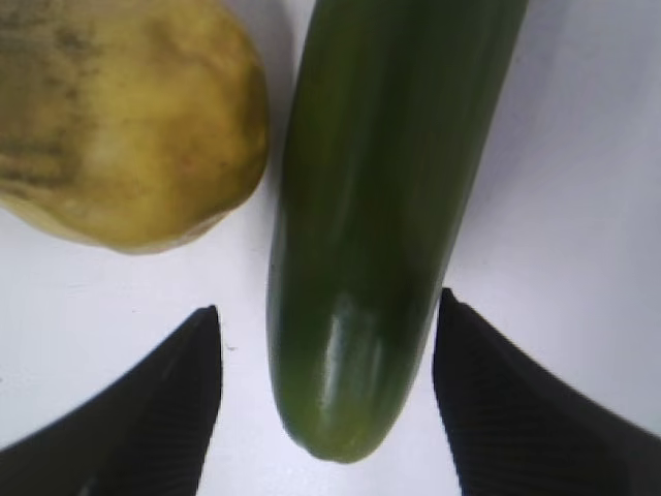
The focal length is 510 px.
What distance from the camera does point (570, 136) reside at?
0.455 ft

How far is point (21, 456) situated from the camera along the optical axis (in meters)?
0.062

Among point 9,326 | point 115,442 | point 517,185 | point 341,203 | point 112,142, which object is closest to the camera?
point 115,442

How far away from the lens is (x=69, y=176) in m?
0.092

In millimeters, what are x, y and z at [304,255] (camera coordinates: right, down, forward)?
(-7, 6, 121)

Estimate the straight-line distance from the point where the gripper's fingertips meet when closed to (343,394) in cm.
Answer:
1.6

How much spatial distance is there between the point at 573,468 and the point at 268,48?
12.4 cm

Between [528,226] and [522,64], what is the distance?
0.146 ft

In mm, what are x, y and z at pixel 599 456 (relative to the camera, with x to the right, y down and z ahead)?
(33, 28, 63)

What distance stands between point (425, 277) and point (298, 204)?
3.5cm

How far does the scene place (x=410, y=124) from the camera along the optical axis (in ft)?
0.357

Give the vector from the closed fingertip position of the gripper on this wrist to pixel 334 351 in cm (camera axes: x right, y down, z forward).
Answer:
(0.1, 0.4, 0.0)

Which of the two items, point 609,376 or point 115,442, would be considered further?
point 609,376

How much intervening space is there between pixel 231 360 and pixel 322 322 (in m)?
0.061

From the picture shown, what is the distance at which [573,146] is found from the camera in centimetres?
13.9

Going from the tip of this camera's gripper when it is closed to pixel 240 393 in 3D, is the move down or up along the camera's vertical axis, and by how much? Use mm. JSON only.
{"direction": "down", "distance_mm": 30}

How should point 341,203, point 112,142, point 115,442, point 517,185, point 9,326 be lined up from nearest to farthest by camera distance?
point 115,442
point 112,142
point 341,203
point 517,185
point 9,326

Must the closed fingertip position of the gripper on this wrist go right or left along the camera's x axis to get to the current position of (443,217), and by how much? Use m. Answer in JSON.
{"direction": "right", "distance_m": 0.027}

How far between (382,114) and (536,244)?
6.8 centimetres

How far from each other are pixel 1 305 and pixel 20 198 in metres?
0.103

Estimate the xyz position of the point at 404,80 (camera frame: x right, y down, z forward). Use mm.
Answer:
(15, -31, 107)

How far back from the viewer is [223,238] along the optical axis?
159 millimetres

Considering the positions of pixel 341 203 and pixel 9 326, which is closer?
pixel 341 203

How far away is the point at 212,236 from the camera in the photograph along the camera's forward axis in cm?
15.9

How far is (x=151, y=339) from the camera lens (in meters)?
0.172

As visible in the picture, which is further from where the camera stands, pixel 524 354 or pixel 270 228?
pixel 270 228

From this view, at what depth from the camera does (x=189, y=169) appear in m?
0.101
